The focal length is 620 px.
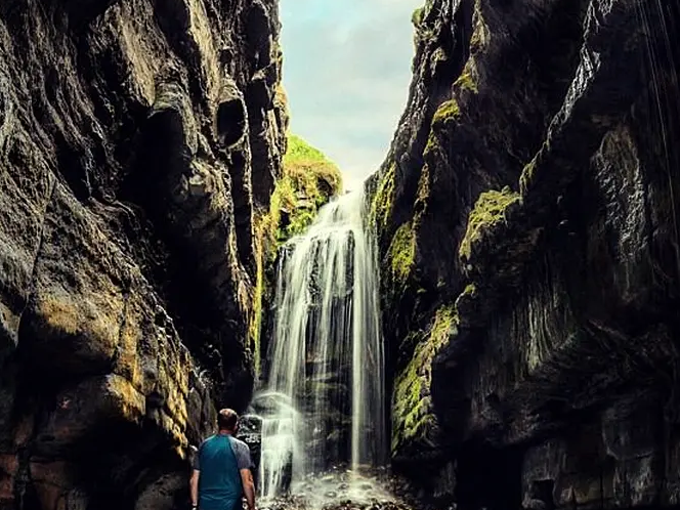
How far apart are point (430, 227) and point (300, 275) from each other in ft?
32.9

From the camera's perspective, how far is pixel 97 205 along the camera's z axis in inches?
388

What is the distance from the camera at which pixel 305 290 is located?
25819 mm

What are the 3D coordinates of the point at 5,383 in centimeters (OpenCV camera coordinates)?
(-372, 143, 688)

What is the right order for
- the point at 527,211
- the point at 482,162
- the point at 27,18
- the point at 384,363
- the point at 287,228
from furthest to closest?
the point at 287,228
the point at 384,363
the point at 482,162
the point at 527,211
the point at 27,18

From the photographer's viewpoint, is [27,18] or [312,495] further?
[312,495]

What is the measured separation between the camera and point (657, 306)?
24.5ft

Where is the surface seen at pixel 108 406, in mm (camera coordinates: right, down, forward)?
(-3081, 2005, 8244)

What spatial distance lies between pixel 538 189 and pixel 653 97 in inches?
104

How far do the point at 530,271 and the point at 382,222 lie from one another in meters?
15.0

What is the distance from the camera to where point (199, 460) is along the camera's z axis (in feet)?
22.8

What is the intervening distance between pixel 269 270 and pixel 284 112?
939 centimetres

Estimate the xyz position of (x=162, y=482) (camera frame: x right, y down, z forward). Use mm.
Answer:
(-3139, 4022, 11002)

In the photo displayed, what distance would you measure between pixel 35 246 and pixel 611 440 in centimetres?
838

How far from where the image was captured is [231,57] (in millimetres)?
19583

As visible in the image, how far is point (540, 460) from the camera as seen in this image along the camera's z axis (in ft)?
39.5

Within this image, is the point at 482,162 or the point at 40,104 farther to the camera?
the point at 482,162

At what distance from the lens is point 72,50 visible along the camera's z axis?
933 cm

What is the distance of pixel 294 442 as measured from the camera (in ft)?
70.5

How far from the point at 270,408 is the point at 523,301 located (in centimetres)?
1351

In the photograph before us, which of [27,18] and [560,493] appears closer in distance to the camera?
[27,18]

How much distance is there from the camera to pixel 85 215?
8.87 metres

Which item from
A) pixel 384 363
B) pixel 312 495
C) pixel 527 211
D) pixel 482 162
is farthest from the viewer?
pixel 384 363
